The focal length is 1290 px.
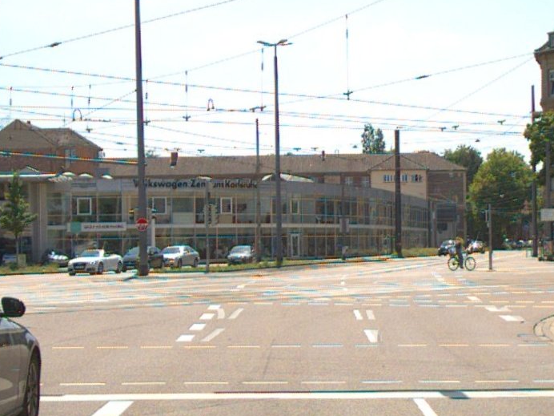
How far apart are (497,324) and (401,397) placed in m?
13.1

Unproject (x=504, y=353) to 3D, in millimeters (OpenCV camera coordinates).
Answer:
(3494, 2117, 19626)

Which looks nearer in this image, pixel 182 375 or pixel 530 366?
pixel 182 375

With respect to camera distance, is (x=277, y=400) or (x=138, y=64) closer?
(x=277, y=400)

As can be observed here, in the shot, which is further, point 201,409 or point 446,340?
point 446,340

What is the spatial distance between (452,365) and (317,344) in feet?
14.2

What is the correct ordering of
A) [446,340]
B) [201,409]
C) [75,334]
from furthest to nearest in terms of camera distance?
[75,334], [446,340], [201,409]

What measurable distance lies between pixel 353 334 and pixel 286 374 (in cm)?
755

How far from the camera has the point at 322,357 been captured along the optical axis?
18906mm

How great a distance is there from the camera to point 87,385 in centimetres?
1488

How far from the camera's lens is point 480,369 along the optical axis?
1681cm

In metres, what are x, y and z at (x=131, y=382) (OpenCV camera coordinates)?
(-1.68, 1.93, 14.97)

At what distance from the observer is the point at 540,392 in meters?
14.2

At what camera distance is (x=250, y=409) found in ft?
41.4

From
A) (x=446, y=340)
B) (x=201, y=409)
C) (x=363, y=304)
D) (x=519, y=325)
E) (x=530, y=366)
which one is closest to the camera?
(x=201, y=409)

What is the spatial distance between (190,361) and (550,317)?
506 inches

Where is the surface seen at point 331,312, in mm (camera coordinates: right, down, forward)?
(1286, 2318, 30089)

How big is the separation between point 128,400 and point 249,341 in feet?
29.5

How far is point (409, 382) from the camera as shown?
15.2 meters

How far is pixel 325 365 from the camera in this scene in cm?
1743

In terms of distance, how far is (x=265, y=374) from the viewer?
16.1 metres

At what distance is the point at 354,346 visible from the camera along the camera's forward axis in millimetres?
20939

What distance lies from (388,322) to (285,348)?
260 inches
